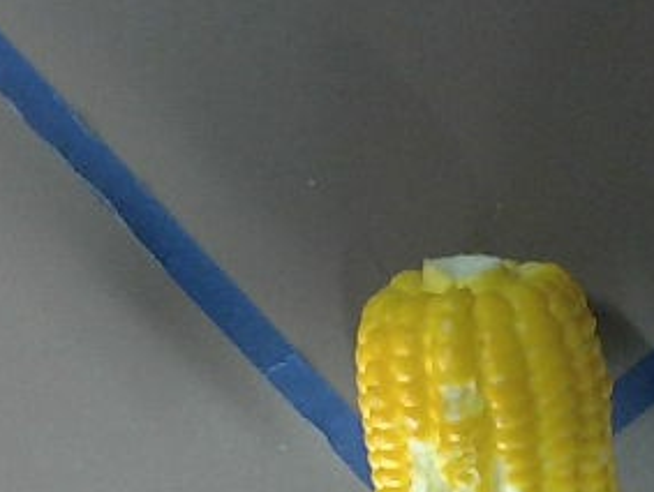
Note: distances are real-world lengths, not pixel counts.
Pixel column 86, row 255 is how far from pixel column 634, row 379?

12.7cm.

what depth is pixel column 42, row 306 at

25.2cm.

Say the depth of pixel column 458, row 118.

23.3cm.

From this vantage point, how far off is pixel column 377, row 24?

23.3cm.

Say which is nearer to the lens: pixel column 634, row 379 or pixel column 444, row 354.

Pixel column 444, row 354.

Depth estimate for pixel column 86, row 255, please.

24.9cm.

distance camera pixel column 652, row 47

22.5cm.

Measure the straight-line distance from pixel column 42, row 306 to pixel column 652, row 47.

14.7cm.

